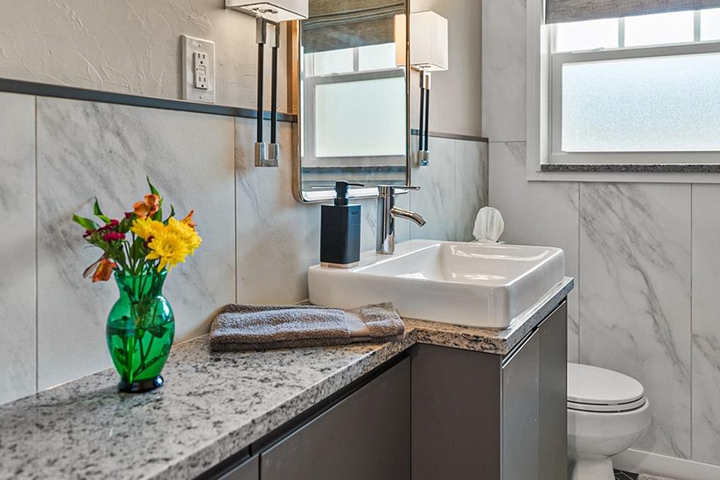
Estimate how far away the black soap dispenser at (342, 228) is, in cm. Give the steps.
Opposite edges: (341, 180), (340, 265)
Real size ≈ 20.9 cm
Size in the image = √((341 − 340)² + (265 − 180)²) = 85 px
Focal length ≈ 660 px
Depth = focal length × real size ÷ size in the image = 660 × 20.9 ÷ 85 = 162.3 cm
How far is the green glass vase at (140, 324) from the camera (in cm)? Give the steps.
Opposite edges: (142, 272), (141, 392)
Real size ≈ 17.6 cm
Size in the image = √((142 − 141)² + (392 − 272)²) = 120 px
Depth = focal length × real size ÷ size in the image = 660 × 17.6 ÷ 120 = 96.8 cm
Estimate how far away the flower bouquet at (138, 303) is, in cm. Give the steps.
Opposite edges: (95, 200), (155, 389)
Real size ≈ 29.0 cm
Size in the image = √((155 − 95)² + (389 − 200)²) = 198 px
Depth = focal length × real size ÷ size in the image = 660 × 29.0 ÷ 198 = 96.7 cm
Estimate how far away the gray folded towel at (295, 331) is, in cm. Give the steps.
Opposite edges: (210, 327), (405, 327)
Real size ≈ 36.8 cm
Size in the image = 405 − 210 = 195 px
Depth = focal length × real size ÷ size in the image = 660 × 36.8 ÷ 195 = 124.6 cm
